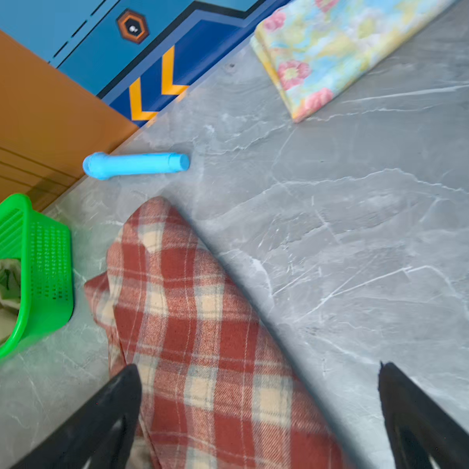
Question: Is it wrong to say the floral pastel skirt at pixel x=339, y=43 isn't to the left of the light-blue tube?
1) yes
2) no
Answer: 2

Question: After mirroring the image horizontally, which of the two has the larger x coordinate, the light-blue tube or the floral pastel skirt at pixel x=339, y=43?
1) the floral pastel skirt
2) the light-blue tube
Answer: 2

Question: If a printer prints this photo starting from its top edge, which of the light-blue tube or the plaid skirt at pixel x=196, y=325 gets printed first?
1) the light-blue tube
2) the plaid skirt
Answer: 1

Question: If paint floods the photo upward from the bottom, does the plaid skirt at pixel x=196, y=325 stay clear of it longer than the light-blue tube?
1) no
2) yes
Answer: 1

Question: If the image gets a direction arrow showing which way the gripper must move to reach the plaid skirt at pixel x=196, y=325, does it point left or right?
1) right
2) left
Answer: 2

